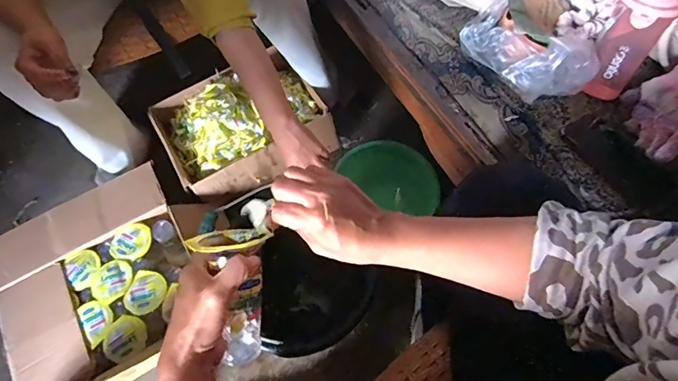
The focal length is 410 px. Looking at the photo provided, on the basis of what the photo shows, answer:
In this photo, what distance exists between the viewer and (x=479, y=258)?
38.7cm

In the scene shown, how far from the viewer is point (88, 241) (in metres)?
0.83

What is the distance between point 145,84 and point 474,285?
0.84 m

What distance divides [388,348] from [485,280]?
18.88 inches

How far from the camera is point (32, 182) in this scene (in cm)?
101.4

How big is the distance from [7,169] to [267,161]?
0.60 meters

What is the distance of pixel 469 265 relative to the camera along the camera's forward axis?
1.285 ft

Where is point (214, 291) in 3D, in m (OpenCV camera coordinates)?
(-0.102, 0.083, 0.358)

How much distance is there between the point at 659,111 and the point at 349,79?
0.69 metres

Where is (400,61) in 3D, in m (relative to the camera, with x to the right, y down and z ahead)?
(0.116, -0.241, 0.749)

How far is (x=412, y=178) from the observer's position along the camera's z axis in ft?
3.00

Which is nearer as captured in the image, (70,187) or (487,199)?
(487,199)

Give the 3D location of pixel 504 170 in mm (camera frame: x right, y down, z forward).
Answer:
(265, -33, 645)

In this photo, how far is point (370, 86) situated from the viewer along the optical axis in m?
1.07

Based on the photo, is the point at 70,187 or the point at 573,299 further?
the point at 70,187

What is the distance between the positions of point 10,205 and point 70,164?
14.5 centimetres

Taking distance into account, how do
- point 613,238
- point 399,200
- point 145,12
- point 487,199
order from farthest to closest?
1. point 399,200
2. point 145,12
3. point 487,199
4. point 613,238

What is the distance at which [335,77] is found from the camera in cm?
107.4

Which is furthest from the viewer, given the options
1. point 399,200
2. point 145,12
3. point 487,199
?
point 399,200

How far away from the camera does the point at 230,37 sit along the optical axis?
58.0 cm

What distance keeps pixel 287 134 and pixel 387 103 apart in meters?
0.53

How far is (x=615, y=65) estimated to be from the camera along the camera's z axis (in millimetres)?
586
